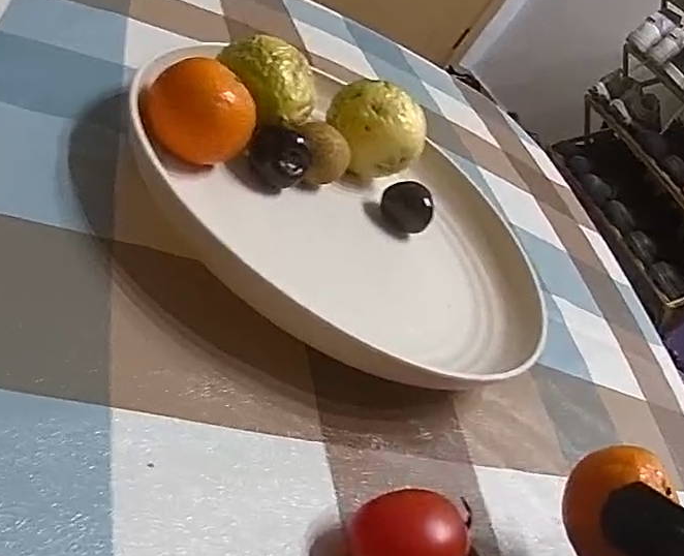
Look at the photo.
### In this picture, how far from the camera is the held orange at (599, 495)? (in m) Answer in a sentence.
Seen from the camera, the held orange at (599, 495) lies at a depth of 0.172 metres.

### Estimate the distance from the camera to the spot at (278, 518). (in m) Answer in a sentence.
The image puts the spot at (278, 518) at a depth of 0.160 metres.

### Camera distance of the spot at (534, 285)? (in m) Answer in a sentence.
The distance between the camera and the spot at (534, 285) comes out to 0.297 metres.

